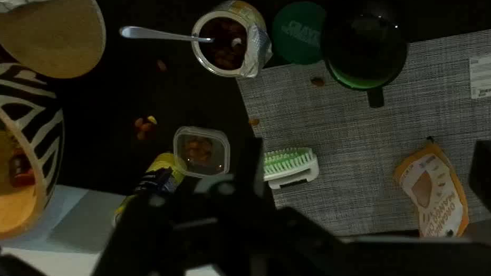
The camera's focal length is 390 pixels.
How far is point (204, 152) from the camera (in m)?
0.639
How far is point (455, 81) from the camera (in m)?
0.526
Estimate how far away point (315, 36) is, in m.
0.519
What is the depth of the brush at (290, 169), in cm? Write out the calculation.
Physical size ≈ 5.9 cm
Edge pixels: (287, 148), (293, 183)
Size in the image = sqrt((293 - 287)^2 + (183 - 148)^2) = 36 px
Distance = focal length * physical size / size in the image = 390 * 5.9 / 36 = 63.9 cm
